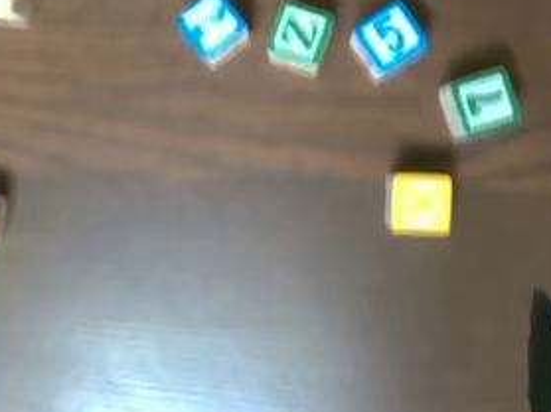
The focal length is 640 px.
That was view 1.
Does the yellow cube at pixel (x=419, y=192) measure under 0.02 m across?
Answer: no
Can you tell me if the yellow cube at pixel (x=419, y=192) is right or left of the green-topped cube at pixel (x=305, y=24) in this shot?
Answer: right
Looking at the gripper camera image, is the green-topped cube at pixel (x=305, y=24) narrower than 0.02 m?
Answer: no
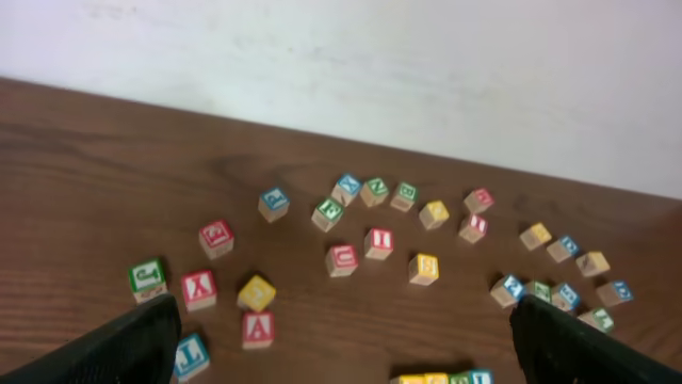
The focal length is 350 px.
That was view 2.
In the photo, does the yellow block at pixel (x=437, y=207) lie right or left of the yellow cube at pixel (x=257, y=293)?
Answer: right
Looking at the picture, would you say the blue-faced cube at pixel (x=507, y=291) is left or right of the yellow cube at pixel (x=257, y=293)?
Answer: right
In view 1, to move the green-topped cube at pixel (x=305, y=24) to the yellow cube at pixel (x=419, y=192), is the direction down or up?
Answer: down
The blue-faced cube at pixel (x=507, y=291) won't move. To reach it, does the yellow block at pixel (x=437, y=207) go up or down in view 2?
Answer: down
